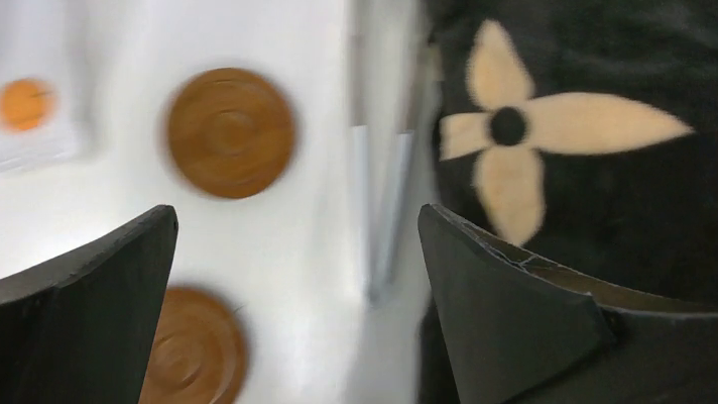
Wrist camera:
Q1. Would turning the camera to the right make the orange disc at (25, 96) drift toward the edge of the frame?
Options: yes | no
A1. yes

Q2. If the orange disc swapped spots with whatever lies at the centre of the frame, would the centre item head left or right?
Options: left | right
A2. left

